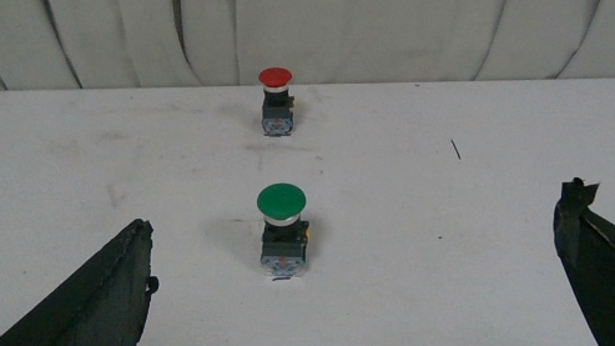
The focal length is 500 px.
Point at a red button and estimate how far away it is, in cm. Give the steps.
Location: (272, 78)
Edge pixels: (258, 78), (291, 78)
Apparent size = 291 - 258 = 33 px
Physical size ≈ 3.7 cm
Distance from the camera = focal length * physical size / apparent size = 500 * 3.7 / 33 = 56.1 cm
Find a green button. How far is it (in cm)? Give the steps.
Location: (281, 200)
Edge pixels: (257, 201), (305, 201)
Apparent size = 305 - 257 = 48 px
Physical size ≈ 3.7 cm
Distance from the camera = focal length * physical size / apparent size = 500 * 3.7 / 48 = 38.5 cm
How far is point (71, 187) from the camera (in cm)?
52.9
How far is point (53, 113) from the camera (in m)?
0.666
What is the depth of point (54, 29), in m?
0.660
